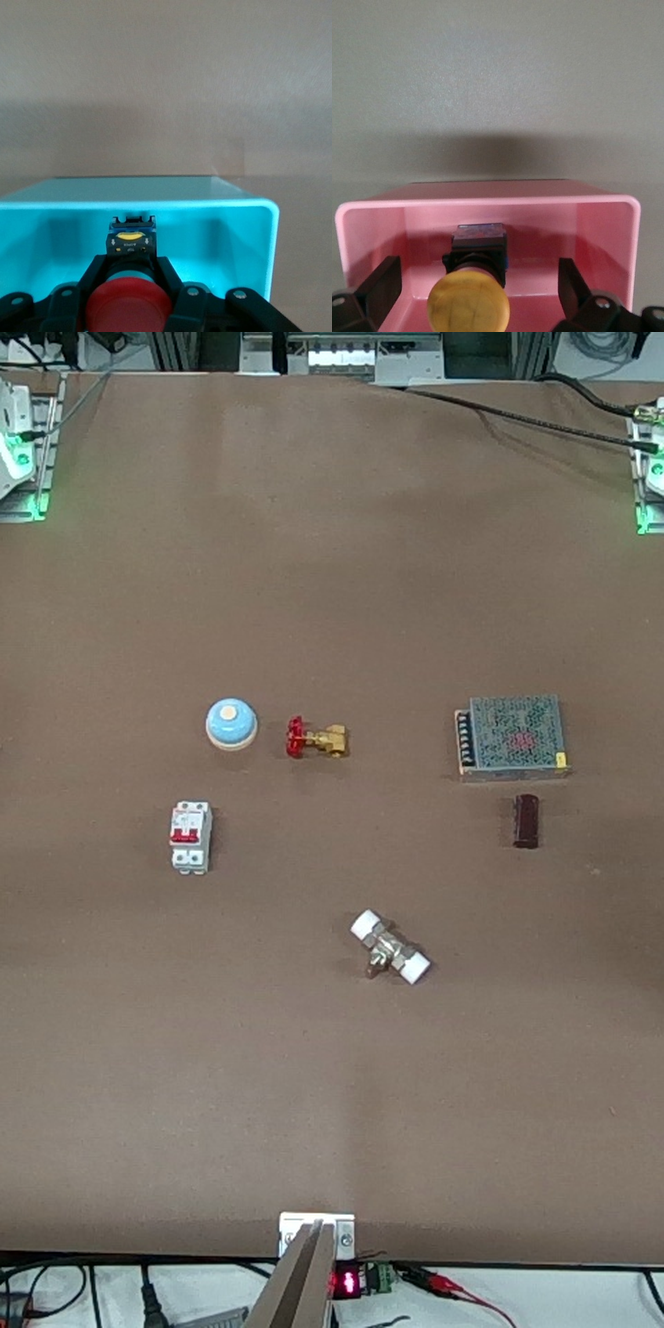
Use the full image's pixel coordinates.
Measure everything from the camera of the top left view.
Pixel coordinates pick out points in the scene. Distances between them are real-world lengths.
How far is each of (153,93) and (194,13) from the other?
0.055 m

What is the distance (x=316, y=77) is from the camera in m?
0.186

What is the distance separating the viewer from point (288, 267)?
215mm

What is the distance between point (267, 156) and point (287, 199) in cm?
3.6

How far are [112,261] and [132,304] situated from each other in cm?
4.1

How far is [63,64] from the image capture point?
171mm

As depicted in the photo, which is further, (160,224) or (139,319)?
(160,224)

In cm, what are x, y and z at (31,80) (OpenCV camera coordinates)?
(-8.9, -5.7, 17.2)

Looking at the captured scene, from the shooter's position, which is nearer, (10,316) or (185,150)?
(10,316)

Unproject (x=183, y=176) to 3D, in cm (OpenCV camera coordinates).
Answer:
(1.2, 0.8, 19.3)

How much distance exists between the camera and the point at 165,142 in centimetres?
18.7

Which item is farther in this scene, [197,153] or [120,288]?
[197,153]

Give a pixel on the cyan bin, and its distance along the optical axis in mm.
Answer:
[119, 205], 119 mm

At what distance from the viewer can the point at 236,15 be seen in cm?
17.3

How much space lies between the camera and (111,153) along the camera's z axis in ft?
0.609

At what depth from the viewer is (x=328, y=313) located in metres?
0.227

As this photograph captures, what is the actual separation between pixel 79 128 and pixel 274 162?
0.139 metres

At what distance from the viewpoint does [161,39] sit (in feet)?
0.568

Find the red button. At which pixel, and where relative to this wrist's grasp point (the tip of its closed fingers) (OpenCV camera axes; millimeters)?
(128, 308), offset (7, -13, -68)
